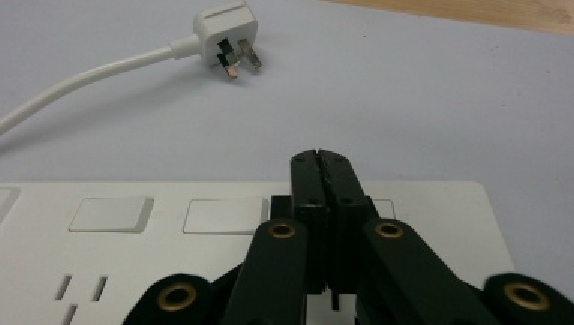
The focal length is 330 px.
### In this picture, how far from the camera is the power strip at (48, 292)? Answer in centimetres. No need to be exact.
11 centimetres

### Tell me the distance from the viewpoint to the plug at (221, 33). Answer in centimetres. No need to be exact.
19 centimetres

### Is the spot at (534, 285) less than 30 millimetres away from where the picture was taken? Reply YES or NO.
NO

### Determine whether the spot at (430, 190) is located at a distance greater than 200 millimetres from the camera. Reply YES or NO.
NO

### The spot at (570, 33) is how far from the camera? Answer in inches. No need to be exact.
9 inches

